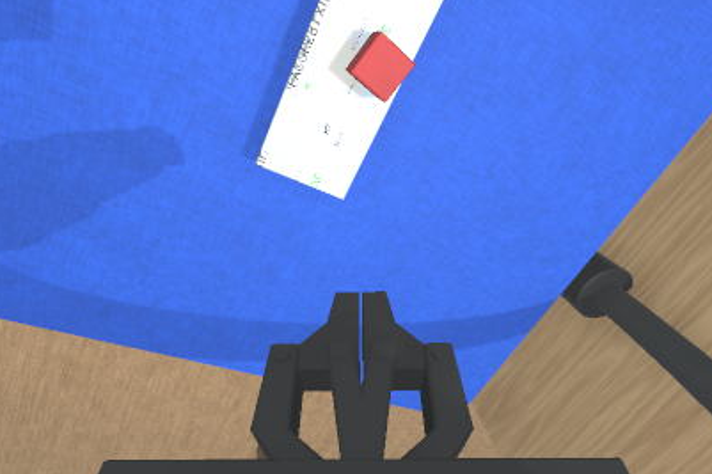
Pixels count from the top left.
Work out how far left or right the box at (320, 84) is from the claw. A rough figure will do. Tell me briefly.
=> Should be 3 centimetres left.
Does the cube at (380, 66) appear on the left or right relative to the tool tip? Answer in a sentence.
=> It's right for the cube at (380, 66).
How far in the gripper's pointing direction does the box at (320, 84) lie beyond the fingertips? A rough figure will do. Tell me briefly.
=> About 25 centimetres.
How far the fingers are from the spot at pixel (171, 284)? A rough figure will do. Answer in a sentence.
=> It's 39 centimetres.
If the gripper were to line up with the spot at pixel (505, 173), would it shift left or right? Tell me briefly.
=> Right, judging by the image.
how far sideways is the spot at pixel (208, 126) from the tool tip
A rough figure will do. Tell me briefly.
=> 15 centimetres left.
